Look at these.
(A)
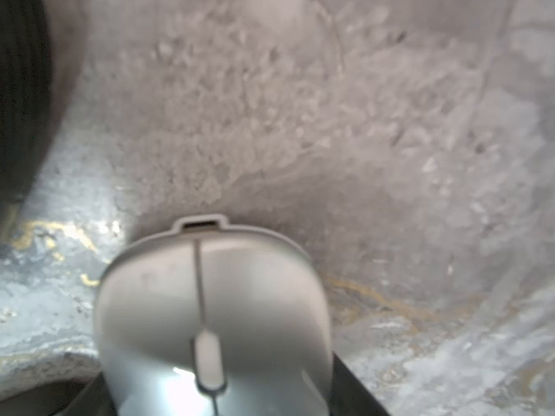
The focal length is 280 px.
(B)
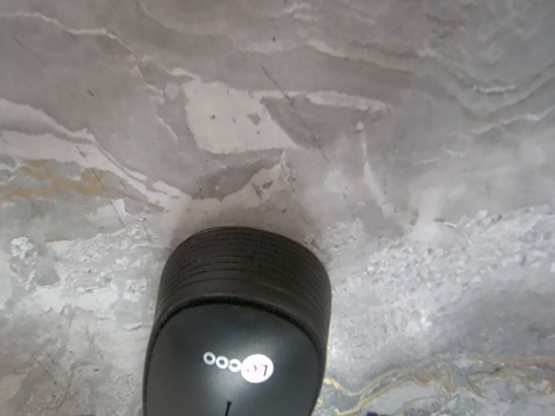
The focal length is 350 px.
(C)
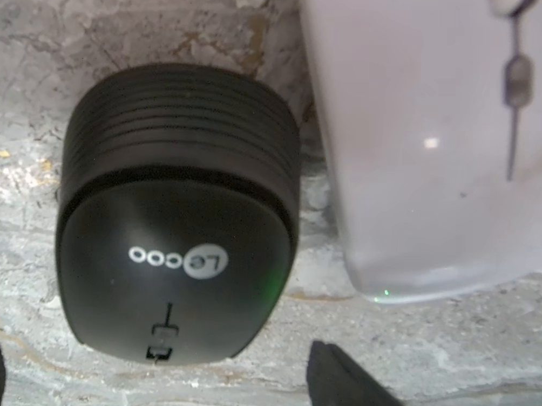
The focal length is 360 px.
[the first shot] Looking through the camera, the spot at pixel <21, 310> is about 2.8 in away.
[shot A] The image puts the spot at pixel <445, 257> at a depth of 3.3 in.
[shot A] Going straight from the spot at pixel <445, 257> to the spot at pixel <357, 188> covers 1.3 in.
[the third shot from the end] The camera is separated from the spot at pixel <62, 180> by 2.2 in.
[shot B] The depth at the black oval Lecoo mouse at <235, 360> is 3.9 in.
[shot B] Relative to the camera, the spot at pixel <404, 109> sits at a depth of 4.5 in.
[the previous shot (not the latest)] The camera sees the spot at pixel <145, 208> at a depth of 4.6 in.
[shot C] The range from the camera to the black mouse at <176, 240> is 2.9 in.
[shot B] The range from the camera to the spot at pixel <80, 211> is 4.6 in.
